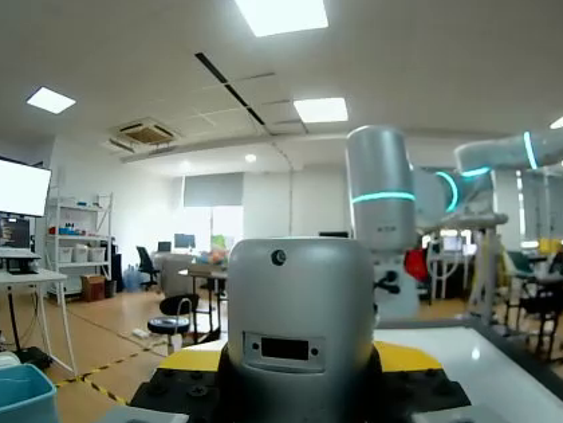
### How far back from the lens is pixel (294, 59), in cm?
237.1 cm.

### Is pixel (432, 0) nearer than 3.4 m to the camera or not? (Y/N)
Y.

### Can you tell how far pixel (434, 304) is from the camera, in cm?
359.7 cm.

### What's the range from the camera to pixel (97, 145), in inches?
164.8 in.

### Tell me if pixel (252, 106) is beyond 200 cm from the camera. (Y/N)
Y.

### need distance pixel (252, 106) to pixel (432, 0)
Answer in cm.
239.2 cm.

